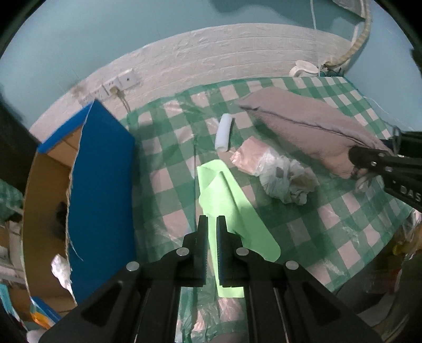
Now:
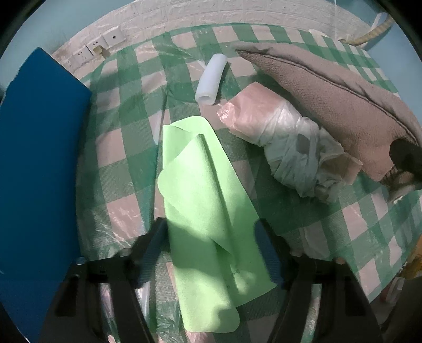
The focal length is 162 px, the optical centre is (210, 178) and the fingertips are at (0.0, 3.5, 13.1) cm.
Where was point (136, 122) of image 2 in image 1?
[177, 163]
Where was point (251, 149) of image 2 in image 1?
[251, 178]
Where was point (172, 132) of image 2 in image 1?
[203, 170]
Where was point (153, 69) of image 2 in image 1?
[181, 124]
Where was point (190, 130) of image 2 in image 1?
[214, 169]
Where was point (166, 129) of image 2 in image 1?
[199, 169]
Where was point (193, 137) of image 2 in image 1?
[217, 173]
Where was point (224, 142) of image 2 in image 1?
[235, 175]
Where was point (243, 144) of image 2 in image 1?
[246, 176]
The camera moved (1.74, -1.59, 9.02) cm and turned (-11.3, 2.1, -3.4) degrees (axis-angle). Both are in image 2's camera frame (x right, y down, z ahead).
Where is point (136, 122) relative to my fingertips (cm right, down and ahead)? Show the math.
Match in image 1: (177, 163)
Lens distortion: too large to triangulate
Estimated depth: about 14.1 cm
Right of the camera: about -7.3 cm
Down from the camera: about -5.5 cm
Offset = (right, down, depth) - fingertips = (-7.3, -5.5, 14.1) - (0.0, 3.5, 13.1) = (-7.3, -9.0, 1.0) cm
Between the fingers? no
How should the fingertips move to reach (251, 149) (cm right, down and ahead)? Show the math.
Match in image 1: (251, 178)
Lens distortion: small
Without the rotation = (251, 178) rotated by (11.3, -2.1, 3.4) degrees = (246, 148)
Parallax in x = 246 - 251 = -5 px, too small to triangulate
Estimated depth: about 13.7 cm
Right of the camera = (x - centre x) * depth / focal length = (251 - 210) * 13.7 / 162 = 3.5 cm
Down from the camera = (y - centre y) * depth / focal length = (149 - 178) * 13.7 / 162 = -2.5 cm
Offset = (right, down, depth) - fingertips = (3.5, -2.5, 13.7) - (0.0, 3.5, 13.1) = (3.5, -6.0, 0.6) cm
Between the fingers? no
